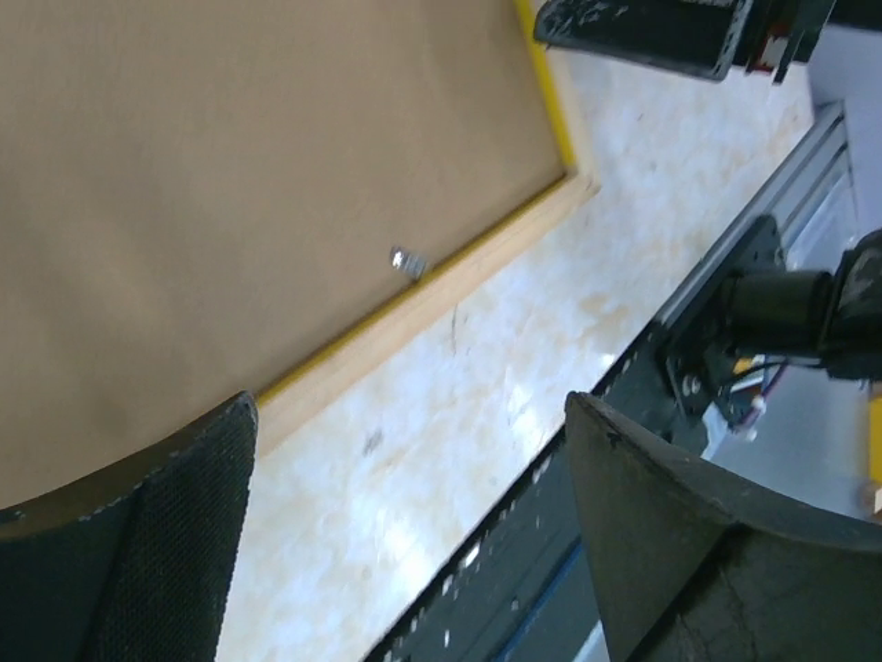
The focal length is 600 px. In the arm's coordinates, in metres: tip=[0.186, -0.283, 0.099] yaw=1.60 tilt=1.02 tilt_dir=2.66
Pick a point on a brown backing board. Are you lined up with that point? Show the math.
Brown backing board: at (132, 178)
Going straight down, the gripper lands at: (262, 377)
Gap right in the picture: about -0.045 m
Gap up in the picture: about 0.065 m
Picture right, in the arm's axes = (cos(yaw), sin(yaw)) = (cos(1.60), sin(1.60)) = (-0.029, 1.000)
Picture up, in the arm's axes = (-sin(yaw), cos(yaw)) = (-1.000, -0.029)
Move = gap right * picture right + gap up * picture up = -0.045 * (-0.029, 1.000) + 0.065 * (-1.000, -0.029) = (-0.064, -0.047) m
New position = tip + move = (0.186, -0.283) + (-0.064, -0.047) = (0.122, -0.330) m
Distance to move = sqrt((-0.064)^2 + (-0.047)^2) = 0.079 m
Lined up (within 0.02 m)? 0.079 >= 0.02, so no
